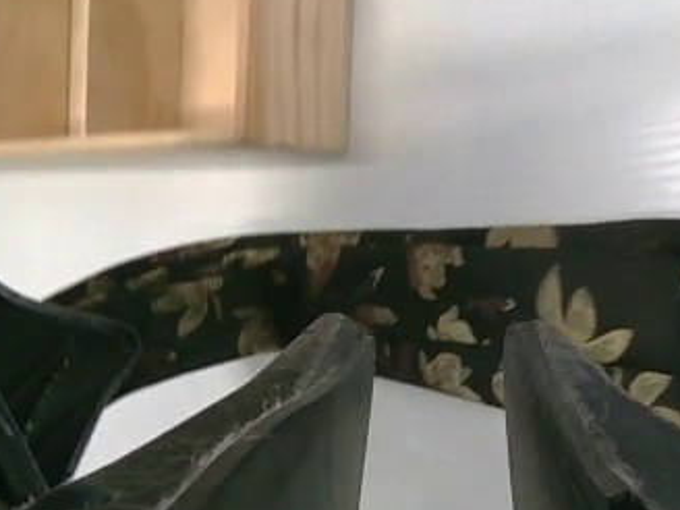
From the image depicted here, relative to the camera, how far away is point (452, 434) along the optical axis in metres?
0.31

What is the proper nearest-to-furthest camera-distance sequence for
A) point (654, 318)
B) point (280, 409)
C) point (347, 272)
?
point (280, 409)
point (654, 318)
point (347, 272)

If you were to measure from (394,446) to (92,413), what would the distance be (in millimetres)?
105

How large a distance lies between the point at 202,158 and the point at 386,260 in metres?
0.14

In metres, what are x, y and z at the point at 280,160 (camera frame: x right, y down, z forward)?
(-0.023, -0.039, 0.377)

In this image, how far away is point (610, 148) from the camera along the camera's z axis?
0.857 feet

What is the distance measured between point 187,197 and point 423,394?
0.17 m

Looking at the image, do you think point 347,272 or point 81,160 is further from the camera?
point 81,160

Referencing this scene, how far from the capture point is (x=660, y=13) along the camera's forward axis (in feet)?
0.81

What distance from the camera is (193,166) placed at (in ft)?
1.39

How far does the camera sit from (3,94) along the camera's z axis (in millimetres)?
482

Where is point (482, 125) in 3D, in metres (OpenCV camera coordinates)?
(0.049, -0.044, 0.298)

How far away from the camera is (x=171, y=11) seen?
417mm

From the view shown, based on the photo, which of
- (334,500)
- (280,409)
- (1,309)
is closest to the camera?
(280,409)

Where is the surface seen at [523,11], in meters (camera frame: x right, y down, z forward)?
(0.060, -0.079, 0.285)

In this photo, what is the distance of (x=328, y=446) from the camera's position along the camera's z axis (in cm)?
11.6

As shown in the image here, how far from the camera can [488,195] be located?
296 millimetres

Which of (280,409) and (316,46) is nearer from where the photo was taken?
(280,409)

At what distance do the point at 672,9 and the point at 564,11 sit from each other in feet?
0.12

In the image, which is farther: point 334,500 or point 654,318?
point 654,318

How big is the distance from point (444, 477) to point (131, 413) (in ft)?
0.67

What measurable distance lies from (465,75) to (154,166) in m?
0.20

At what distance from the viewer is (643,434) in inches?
3.58
